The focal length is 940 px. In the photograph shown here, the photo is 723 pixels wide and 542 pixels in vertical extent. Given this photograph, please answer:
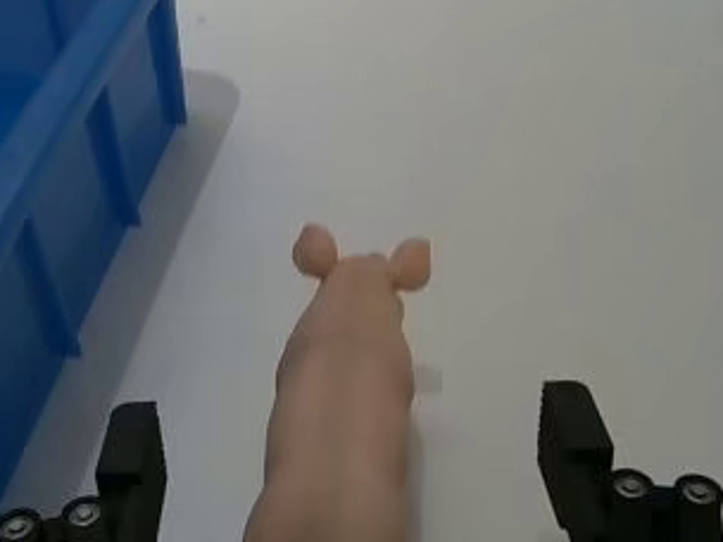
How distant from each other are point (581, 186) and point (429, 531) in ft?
0.423

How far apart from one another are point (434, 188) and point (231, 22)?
0.373 feet

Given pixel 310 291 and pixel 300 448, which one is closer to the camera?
pixel 300 448

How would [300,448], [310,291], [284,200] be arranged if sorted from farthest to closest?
[284,200]
[310,291]
[300,448]

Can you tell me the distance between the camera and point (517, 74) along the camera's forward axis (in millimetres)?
336

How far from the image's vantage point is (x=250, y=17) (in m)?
0.354

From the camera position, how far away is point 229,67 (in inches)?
13.15

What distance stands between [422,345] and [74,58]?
11.7 cm

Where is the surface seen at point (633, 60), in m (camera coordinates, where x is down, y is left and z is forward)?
(-0.078, -0.101, 0.344)

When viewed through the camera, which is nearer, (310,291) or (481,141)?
(310,291)

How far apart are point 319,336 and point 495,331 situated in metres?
0.078

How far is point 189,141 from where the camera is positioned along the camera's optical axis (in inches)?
12.06

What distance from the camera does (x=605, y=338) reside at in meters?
0.261

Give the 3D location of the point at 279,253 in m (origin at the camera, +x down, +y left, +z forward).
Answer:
(-0.006, 0.024, 0.279)

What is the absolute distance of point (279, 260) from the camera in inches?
10.88

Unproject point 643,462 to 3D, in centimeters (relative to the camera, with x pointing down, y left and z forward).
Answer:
(4.6, -6.9, 23.7)

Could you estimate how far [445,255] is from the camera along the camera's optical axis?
28.1 centimetres

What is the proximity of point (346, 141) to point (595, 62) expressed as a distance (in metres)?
0.102

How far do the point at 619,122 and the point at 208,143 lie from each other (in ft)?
0.460

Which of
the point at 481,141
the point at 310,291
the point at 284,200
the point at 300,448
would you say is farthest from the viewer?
the point at 481,141

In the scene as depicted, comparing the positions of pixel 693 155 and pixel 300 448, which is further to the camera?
pixel 693 155

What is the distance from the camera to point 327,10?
1.179ft

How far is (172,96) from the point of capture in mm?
294
